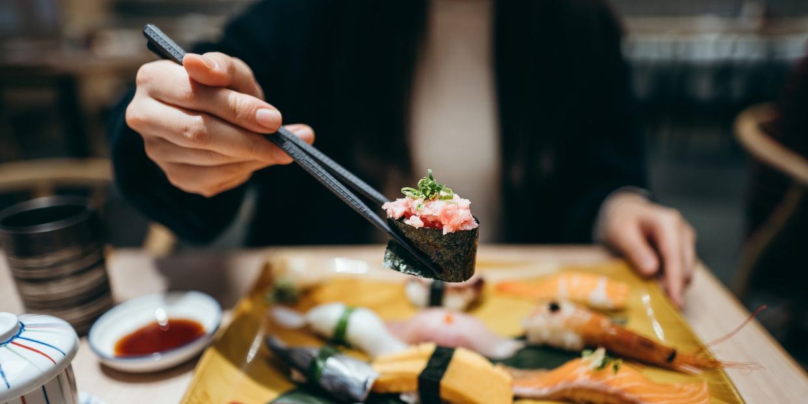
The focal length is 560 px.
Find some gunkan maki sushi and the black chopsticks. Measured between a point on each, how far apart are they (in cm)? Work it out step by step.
Gunkan maki sushi: pixel (433, 231), depth ≈ 24.8 cm
Black chopsticks: pixel (306, 157), depth ≈ 26.6 cm
Offset across the image ≈ 6.9 cm
Depth offset = 26.6 - 24.8 = 1.8 cm
Distance = √(offset across the image² + depth offset²) = √(6.9² + 1.8²) = 7.1 cm
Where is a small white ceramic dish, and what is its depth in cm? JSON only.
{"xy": [150, 314], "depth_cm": 33.4}
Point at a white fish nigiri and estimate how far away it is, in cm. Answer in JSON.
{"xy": [453, 333], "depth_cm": 32.8}
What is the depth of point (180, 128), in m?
0.273
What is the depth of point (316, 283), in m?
0.388
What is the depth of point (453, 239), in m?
0.247
